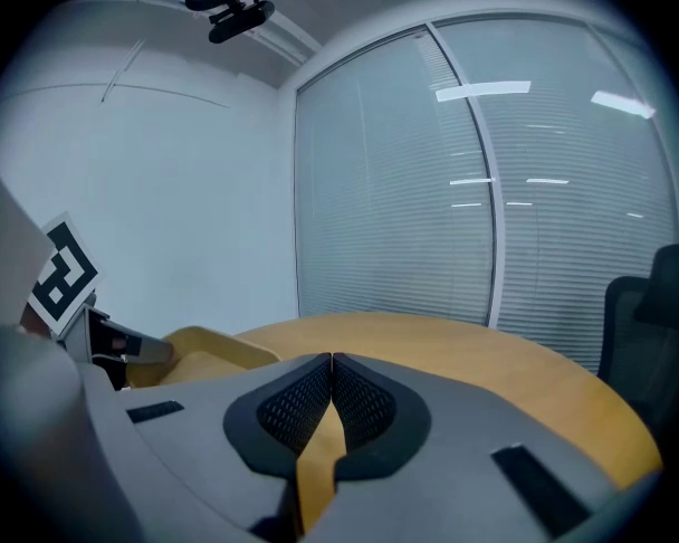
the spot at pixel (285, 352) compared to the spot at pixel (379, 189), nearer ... the spot at pixel (285, 352)
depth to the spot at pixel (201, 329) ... 17 cm
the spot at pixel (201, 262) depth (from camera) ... 75 cm
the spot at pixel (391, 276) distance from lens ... 70 cm
